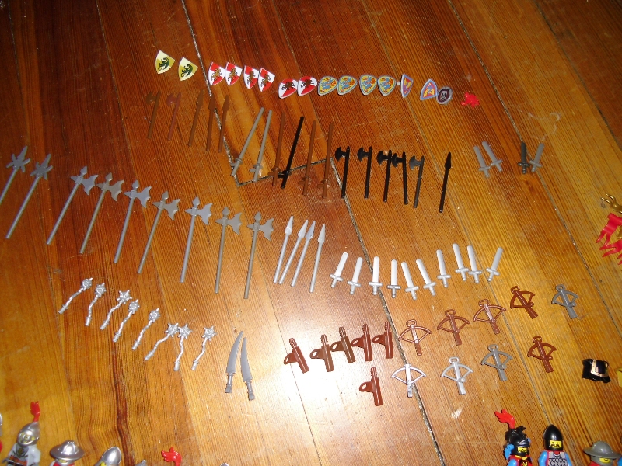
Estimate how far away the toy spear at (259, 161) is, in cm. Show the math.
Opposite edges: (272, 111), (253, 173)
Actual size ~ 5.5 cm
Size in pixels = sqrt((272 - 253)**2 + (173 - 111)**2) = 65 px
Focal length ~ 490 px
Distance = focal length * actual size / size in pixels = 490 * 5.5 / 65 = 41.5 cm
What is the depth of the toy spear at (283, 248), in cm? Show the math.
Opposite edges: (291, 215), (276, 283)
Actual size ~ 5.6 cm
Size in pixels = sqrt((291 - 276)**2 + (283 - 215)**2) = 70 px
Distance = focal length * actual size / size in pixels = 490 * 5.6 / 70 = 39.2 cm
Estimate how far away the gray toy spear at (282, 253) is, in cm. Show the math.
Opposite edges: (292, 215), (273, 282)
Actual size ~ 5.6 cm
Size in pixels = sqrt((292 - 273)**2 + (282 - 215)**2) = 70 px
Distance = focal length * actual size / size in pixels = 490 * 5.6 / 70 = 39.2 cm
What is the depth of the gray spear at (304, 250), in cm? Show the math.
Opposite edges: (314, 220), (291, 286)
Actual size ~ 5.5 cm
Size in pixels = sqrt((314 - 291)**2 + (286 - 220)**2) = 70 px
Distance = focal length * actual size / size in pixels = 490 * 5.5 / 70 = 38.5 cm
